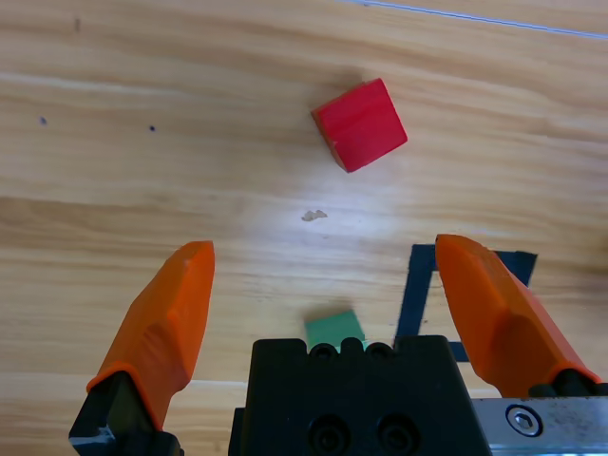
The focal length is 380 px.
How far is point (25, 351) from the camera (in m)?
0.281
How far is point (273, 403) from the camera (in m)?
0.068
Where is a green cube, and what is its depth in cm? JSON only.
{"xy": [334, 329], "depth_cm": 28.1}
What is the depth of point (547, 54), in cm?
24.6
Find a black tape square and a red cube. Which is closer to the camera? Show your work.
Black tape square: pixel (418, 290), depth ≈ 29.2 cm
Red cube: pixel (361, 124), depth ≈ 21.1 cm
Compare the depths: 21.1 < 29.2
Answer: red cube
